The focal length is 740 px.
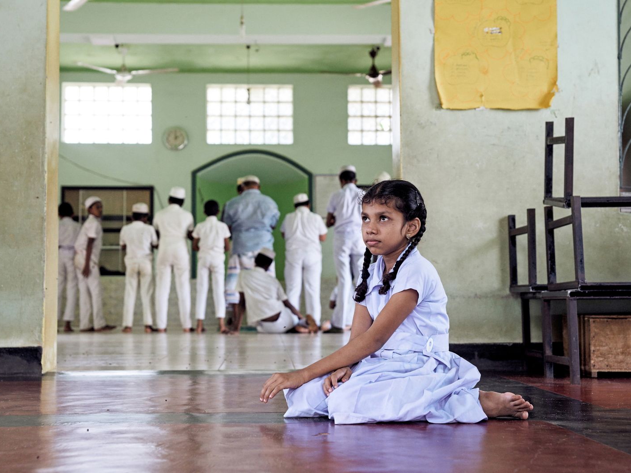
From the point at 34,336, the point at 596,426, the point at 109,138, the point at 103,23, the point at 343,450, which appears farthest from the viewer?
the point at 109,138

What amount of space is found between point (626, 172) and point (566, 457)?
128 inches

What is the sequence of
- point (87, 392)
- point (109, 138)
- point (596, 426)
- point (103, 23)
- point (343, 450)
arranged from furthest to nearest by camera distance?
1. point (109, 138)
2. point (103, 23)
3. point (87, 392)
4. point (596, 426)
5. point (343, 450)

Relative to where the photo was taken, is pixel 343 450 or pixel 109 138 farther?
pixel 109 138

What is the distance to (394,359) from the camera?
2.33 meters

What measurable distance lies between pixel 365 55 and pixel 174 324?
4993 mm

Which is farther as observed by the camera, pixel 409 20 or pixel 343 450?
pixel 409 20

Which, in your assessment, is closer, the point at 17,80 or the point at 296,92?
the point at 17,80

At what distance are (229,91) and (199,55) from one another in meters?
1.20

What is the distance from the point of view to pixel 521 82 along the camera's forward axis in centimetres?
400

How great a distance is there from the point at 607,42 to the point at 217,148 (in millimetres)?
9020

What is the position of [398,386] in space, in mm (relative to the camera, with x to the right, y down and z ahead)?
(252, 453, 2233)

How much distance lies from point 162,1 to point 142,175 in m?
3.43

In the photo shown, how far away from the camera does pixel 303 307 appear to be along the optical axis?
10546 millimetres

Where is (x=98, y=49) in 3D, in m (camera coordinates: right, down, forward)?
(-3.27, -2.82, 11.12)

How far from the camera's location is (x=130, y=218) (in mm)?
12288

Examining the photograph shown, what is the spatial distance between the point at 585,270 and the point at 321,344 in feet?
8.02

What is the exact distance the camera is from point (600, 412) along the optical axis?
244 cm

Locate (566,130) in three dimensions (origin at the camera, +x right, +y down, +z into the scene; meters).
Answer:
(1.16, -0.49, 3.43)

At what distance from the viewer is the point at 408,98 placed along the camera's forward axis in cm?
399

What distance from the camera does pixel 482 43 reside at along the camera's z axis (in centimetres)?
401

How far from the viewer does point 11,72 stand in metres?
3.87

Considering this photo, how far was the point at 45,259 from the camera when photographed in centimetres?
380
